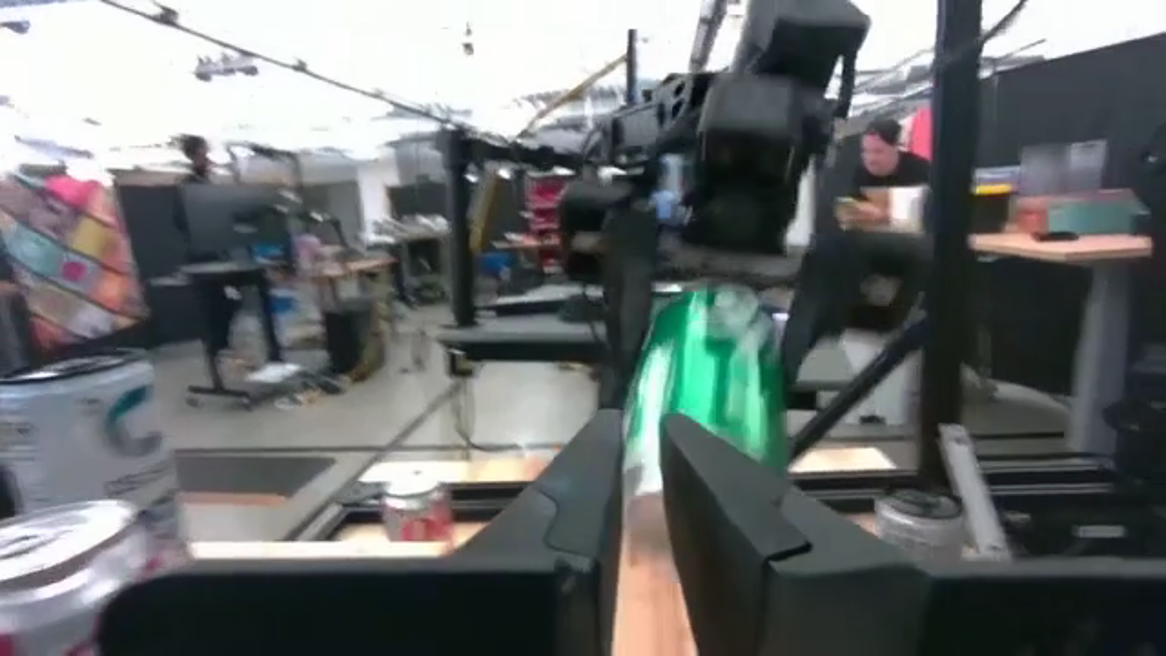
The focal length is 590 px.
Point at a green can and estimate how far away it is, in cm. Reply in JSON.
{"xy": [711, 376], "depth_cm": 22.5}
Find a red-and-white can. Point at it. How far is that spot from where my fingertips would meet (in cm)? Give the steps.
Where the fingertips would meet: at (642, 437), depth: about 11.0 cm
Red-and-white can: at (414, 500), depth: about 57.2 cm
Forward = object depth - fingertip depth = 57.2 - 11.0 = 46.2 cm
Right of the fingertips: about -17.9 cm
Down from the fingertips: about 14.2 cm
Straight-line distance = sqrt(forward^2 + right^2 + down^2) = sqrt(46.2^2 + (-17.9)^2 + 14.2^2) = 51.5 cm
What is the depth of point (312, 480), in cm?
289.1
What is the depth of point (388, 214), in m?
5.223
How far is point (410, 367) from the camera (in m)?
4.763
